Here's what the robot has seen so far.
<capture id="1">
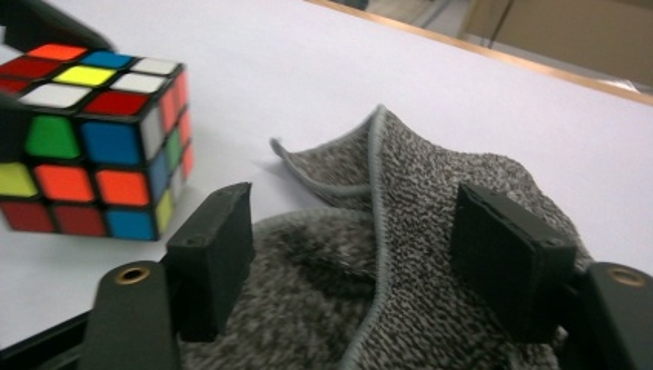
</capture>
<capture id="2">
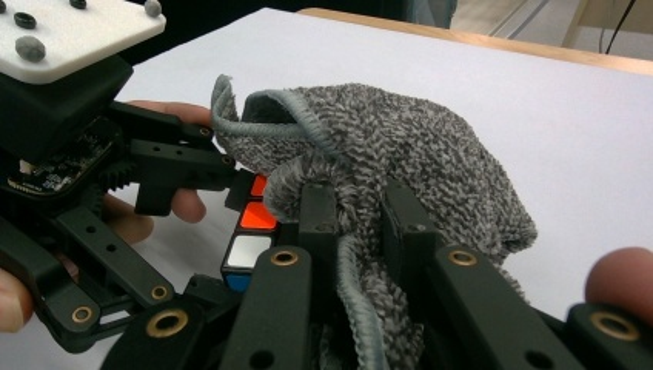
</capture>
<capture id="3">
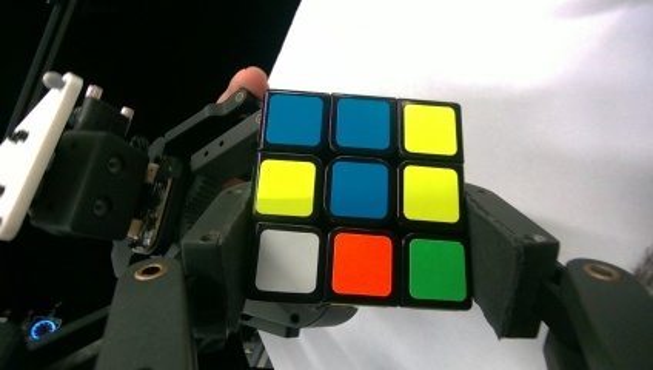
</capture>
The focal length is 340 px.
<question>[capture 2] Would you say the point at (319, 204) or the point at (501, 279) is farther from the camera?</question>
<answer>point at (319, 204)</answer>
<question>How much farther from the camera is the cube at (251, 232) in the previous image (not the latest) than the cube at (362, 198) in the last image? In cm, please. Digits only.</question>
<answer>5.9</answer>
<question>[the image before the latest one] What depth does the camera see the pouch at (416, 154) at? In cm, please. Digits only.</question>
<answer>9.7</answer>
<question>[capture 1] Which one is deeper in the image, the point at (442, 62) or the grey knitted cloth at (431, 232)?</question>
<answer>point at (442, 62)</answer>
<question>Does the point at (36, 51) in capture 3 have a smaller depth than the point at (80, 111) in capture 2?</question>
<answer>Nope.</answer>
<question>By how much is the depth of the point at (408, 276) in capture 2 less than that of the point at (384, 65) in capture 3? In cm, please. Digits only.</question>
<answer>16.7</answer>
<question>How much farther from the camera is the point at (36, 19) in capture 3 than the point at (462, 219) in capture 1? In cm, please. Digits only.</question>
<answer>74.2</answer>
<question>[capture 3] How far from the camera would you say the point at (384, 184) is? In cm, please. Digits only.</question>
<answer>8.7</answer>
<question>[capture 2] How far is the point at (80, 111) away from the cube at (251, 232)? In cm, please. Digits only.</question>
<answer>7.6</answer>
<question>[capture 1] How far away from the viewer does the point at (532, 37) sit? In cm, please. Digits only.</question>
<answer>137.4</answer>
